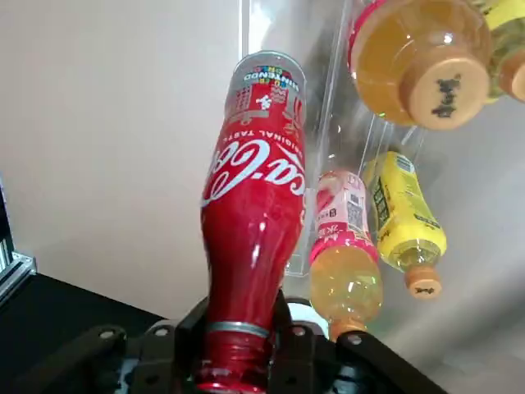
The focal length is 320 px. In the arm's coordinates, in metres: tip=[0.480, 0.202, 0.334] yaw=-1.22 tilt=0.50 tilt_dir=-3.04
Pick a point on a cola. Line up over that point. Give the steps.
Cola: at (253, 222)
Spot straight below the gripper: (295, 96)
Error right in the picture: about 0.003 m
Error up in the picture: about 0.047 m, after correcting for the viewing angle (in raw pixels, the point is below the landing spot)
Picture right, in the arm's axes = (cos(yaw), sin(yaw)) = (cos(-1.22), sin(-1.22)) = (0.344, -0.939)
Picture up, in the arm's axes = (-sin(yaw), cos(yaw)) = (0.939, 0.344)
Move = error right * picture right + error up * picture up = 0.003 * (0.344, -0.939) + 0.047 * (0.939, 0.344) = (0.045, 0.013) m
Target = tip + move = (0.480, 0.202) + (0.045, 0.013) = (0.525, 0.215) m
Length of the move = sqrt(0.045^2 + 0.013^2) = 0.047 m
Lined up before the move (within 0.02 m)? 0.047 >= 0.02, so no
